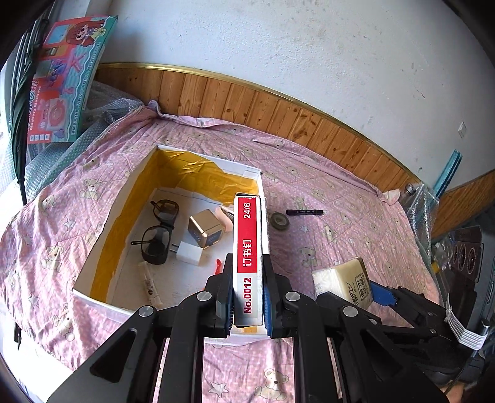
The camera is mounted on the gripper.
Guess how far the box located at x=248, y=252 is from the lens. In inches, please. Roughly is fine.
Approximately 4 in
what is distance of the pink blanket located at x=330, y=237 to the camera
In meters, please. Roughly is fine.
Approximately 0.49 m
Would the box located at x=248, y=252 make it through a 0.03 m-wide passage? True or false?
True
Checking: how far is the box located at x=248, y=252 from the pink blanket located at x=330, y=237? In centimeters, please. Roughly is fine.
Approximately 46 cm
